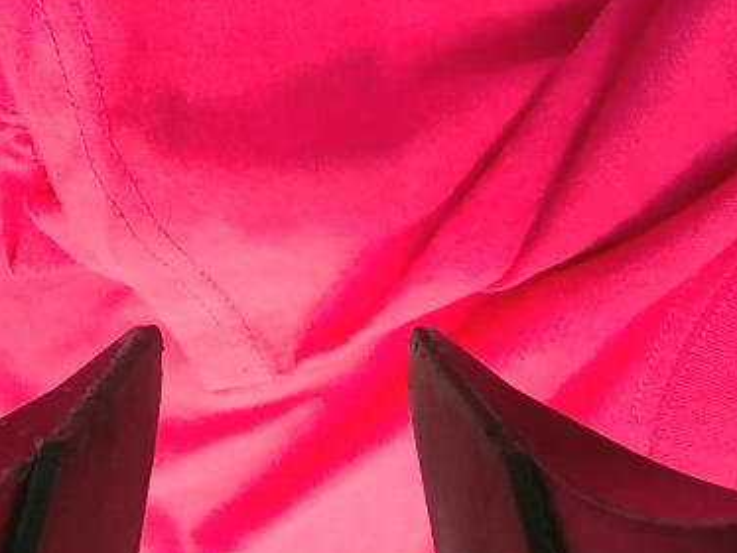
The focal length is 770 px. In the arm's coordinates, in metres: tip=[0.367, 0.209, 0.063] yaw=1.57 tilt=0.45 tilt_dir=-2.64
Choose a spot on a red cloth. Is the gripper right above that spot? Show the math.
Red cloth: at (20, 85)
Spot straight below the gripper: (314, 262)
Gap right in the picture ≈ -0.058 m
Gap up in the picture ≈ 0.043 m
Picture right, in the arm's axes = (cos(yaw), sin(yaw)) = (cos(1.57), sin(1.57)) = (0.001, 1.000)
Picture up, in the arm's axes = (-sin(yaw), cos(yaw)) = (-1.000, 0.001)
Move = gap right * picture right + gap up * picture up = -0.058 * (0.001, 1.000) + 0.043 * (-1.000, 0.001) = (-0.043, -0.058) m
Goal = tip + move = (0.367, 0.209) + (-0.043, -0.058) = (0.324, 0.151) m
Length of the move = sqrt((-0.043)^2 + (-0.058)^2) = 0.072 m
Lined up (within 0.02 m)? 0.072 >= 0.02, so no
